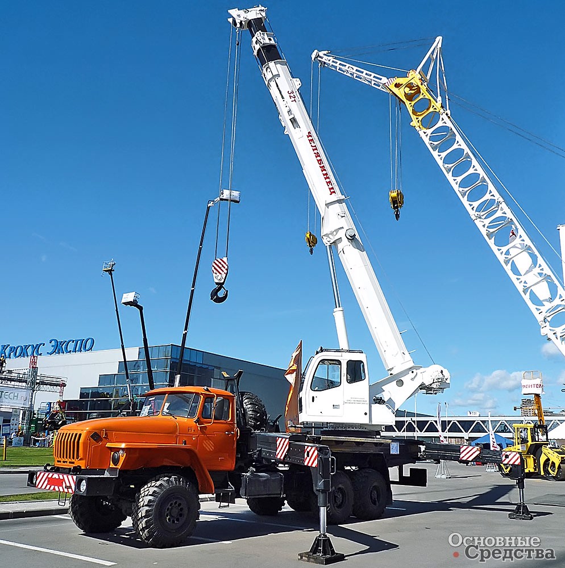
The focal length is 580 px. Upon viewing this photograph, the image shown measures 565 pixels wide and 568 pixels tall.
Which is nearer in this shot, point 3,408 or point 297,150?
point 297,150

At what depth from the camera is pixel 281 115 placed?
1886 cm

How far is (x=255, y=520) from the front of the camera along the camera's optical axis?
42.2ft

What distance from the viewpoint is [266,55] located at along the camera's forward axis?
19141 millimetres

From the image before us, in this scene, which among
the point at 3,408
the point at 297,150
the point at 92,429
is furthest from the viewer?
the point at 3,408

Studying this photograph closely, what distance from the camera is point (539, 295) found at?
21.9m

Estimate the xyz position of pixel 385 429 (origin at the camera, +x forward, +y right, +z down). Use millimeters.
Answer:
(15703, 2781, 3952)

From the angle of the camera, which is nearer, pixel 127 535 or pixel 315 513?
pixel 127 535

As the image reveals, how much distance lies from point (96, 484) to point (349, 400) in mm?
7107

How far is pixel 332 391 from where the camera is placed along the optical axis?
14.6 meters

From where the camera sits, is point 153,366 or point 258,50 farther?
point 153,366

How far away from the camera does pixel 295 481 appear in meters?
13.2

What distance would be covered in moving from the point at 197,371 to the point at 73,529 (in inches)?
1631

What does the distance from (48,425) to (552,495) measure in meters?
23.5

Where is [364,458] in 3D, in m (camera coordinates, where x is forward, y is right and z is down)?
(14.30, 2.01, 4.30)

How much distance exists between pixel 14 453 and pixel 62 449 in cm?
2969

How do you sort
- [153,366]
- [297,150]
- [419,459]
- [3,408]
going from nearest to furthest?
1. [419,459]
2. [297,150]
3. [153,366]
4. [3,408]

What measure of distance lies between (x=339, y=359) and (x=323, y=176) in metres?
6.03

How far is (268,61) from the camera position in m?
19.0

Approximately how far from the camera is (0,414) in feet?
201

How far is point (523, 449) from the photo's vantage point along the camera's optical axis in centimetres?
2522

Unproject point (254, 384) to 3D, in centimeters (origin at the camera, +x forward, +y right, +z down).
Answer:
(5984, -291, 1042)

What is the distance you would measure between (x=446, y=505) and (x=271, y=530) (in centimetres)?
734
